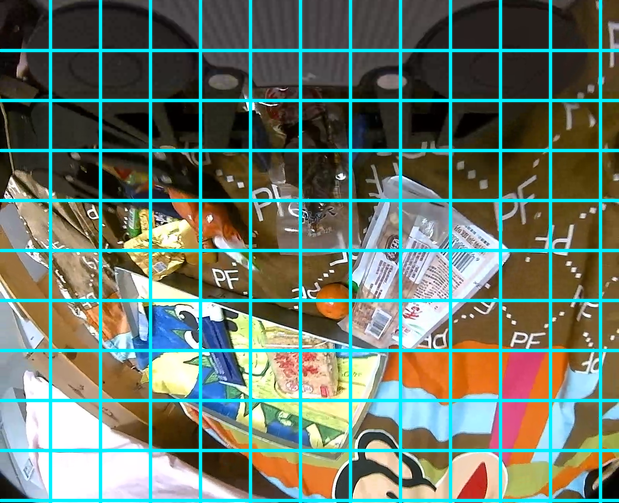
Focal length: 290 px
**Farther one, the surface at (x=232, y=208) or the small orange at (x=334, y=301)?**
The small orange at (x=334, y=301).

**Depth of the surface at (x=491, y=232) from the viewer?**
146mm.

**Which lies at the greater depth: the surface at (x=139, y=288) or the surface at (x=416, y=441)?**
The surface at (x=139, y=288).

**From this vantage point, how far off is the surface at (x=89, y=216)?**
284mm.

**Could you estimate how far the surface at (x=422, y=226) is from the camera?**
159mm.

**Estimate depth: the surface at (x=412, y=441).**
275mm.

